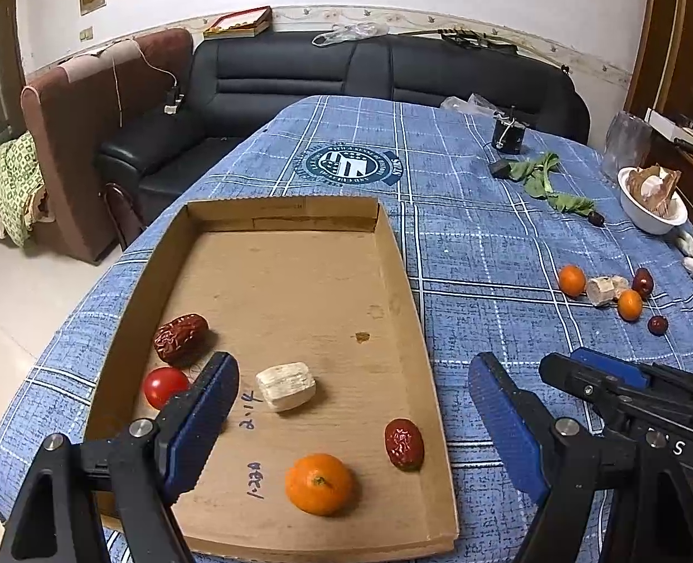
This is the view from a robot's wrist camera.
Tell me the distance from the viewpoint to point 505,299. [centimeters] around 29.9 cm
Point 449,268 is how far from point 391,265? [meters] around 0.070 m
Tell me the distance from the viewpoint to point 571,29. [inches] around 39.5 in
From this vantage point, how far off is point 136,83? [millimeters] around 1148 mm
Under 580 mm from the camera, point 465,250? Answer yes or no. yes
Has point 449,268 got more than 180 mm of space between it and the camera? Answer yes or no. yes
